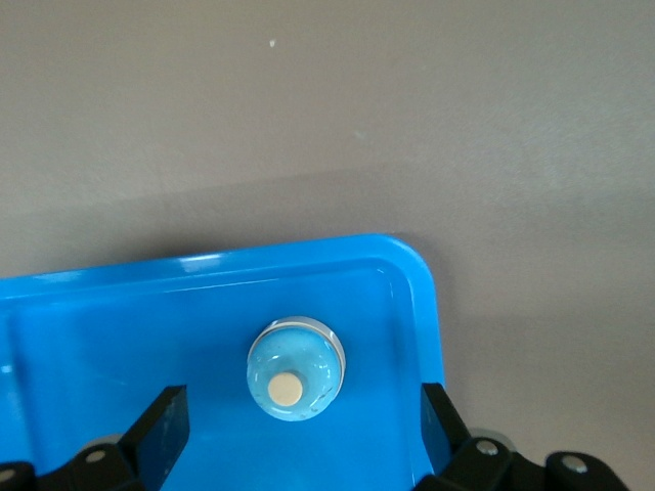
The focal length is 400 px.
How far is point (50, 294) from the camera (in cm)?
25.2
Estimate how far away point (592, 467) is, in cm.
9.3
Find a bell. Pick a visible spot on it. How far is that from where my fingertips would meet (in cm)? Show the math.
Where the fingertips would meet: pixel (303, 391), depth: about 16.4 cm
Bell: pixel (295, 369), depth: about 23.3 cm
Ahead = object depth - fingertip depth = 23.3 - 16.4 = 6.9 cm
Right of the fingertips: about -1.0 cm
Down from the fingertips: about 1.2 cm
Distance = sqrt(ahead^2 + right^2 + down^2) = sqrt(6.9^2 + (-1.0)^2 + 1.2^2) = 7.1 cm
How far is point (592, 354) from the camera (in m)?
0.253
